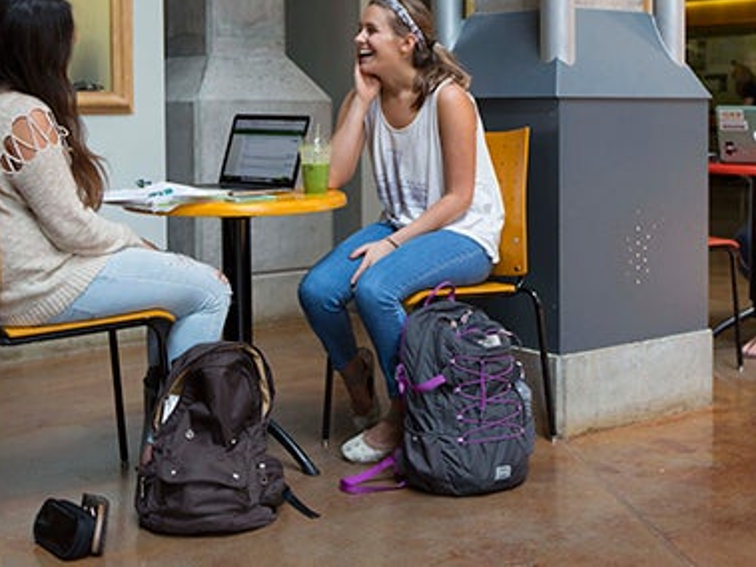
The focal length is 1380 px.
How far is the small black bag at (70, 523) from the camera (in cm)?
329.5
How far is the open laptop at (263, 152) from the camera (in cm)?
415.6
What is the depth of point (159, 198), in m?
3.809
